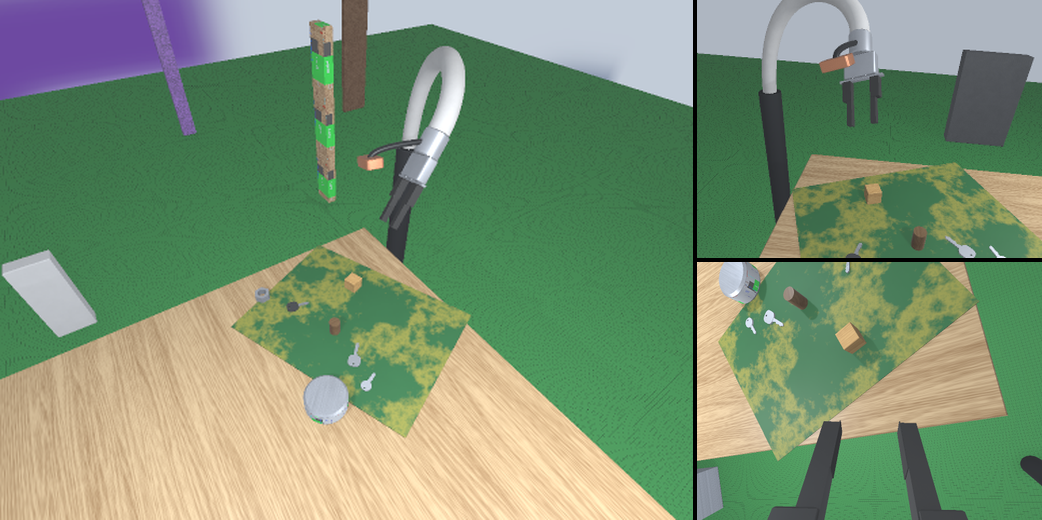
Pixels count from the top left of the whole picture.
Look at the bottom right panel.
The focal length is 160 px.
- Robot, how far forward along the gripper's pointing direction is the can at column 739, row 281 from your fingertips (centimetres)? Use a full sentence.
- To be level with the can at column 739, row 281, the gripper must still advance 29 cm.
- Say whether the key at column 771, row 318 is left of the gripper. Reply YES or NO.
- YES
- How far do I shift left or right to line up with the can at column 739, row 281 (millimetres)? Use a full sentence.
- In the left-right direction, the can at column 739, row 281 is displaced from the claw by 262 mm to the left.
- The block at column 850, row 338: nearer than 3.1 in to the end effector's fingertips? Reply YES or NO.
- NO
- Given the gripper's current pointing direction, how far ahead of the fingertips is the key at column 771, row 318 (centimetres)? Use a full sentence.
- To be level with the key at column 771, row 318, the gripper must still advance 26 cm.
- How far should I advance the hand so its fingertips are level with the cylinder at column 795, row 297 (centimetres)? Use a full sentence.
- Ignoring sideways offset, the cylinder at column 795, row 297 is ahead of the fingertips along the gripper's axis by 23 cm.
